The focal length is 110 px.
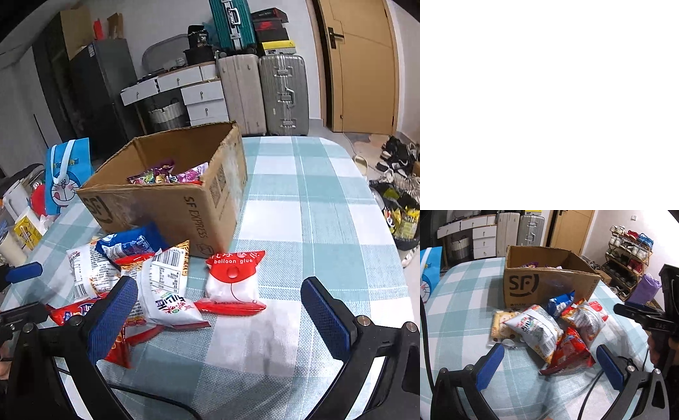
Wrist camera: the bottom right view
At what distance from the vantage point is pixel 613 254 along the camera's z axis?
1612 mm

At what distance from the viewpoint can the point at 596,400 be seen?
0.17m

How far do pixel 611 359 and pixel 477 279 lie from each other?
1.627ft

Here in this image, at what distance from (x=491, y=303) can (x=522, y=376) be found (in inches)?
8.86

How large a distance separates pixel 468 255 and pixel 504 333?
2.21m

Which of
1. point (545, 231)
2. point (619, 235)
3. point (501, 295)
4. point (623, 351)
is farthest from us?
point (545, 231)

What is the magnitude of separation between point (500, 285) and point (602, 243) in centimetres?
271.1

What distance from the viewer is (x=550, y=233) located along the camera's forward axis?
1.96m

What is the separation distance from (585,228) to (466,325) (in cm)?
310.4

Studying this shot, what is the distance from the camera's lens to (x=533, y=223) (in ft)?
4.22

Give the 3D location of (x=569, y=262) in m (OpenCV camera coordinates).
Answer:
(0.077, -0.207, 0.395)

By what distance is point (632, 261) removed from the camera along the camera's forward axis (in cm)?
129.4

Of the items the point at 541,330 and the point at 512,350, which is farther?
the point at 512,350

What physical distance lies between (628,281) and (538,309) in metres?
2.01

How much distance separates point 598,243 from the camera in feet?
7.01

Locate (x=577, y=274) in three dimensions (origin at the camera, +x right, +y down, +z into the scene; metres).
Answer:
(0.066, -0.097, 0.243)

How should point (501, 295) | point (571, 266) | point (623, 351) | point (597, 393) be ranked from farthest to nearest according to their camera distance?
point (571, 266) → point (501, 295) → point (623, 351) → point (597, 393)

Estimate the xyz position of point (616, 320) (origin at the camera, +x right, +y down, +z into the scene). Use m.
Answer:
(0.248, 0.020, 0.356)

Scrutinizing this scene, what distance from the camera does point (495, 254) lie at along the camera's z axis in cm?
161.2

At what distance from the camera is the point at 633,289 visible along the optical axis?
1.49 metres

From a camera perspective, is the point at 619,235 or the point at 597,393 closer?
the point at 597,393

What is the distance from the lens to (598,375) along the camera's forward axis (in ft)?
0.69
